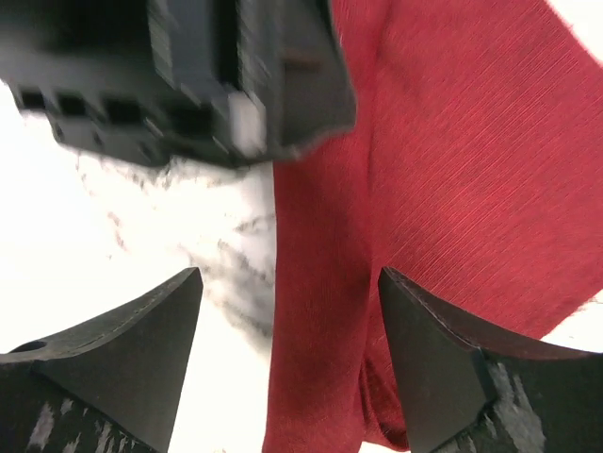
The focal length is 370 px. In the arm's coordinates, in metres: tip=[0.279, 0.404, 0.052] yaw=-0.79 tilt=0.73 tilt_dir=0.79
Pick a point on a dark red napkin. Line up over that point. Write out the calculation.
Dark red napkin: pixel (462, 184)
Going straight down, the gripper lands at: (291, 265)
Error right in the image ≈ 0.081 m
Error up in the image ≈ 0.035 m
Image right, in the arm's axes = (cos(yaw), sin(yaw)) = (cos(-0.79), sin(-0.79)) = (0.704, -0.710)
Image up, in the arm's axes = (-sin(yaw), cos(yaw)) = (0.710, 0.704)
Move = error right * image right + error up * image up = 0.081 * (0.704, -0.710) + 0.035 * (0.710, 0.704) = (0.082, -0.033) m
Target = tip + move = (0.279, 0.404) + (0.082, -0.033) = (0.361, 0.371) m
Distance to move = sqrt(0.082^2 + (-0.033)^2) = 0.088 m
Already lined up (within 0.02 m)? 0.088 >= 0.02, so no
